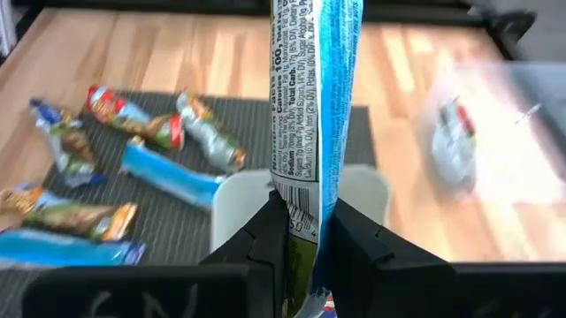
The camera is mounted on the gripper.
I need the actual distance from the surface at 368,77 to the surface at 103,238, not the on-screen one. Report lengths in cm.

roughly 37 centimetres

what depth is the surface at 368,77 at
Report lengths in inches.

16 inches or so.

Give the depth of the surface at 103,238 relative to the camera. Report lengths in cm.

I'd estimate 26 centimetres.

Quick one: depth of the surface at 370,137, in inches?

Approximately 14 inches.

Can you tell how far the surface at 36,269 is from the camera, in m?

Estimated at 0.25 metres.

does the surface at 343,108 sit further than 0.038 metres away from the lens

Yes.

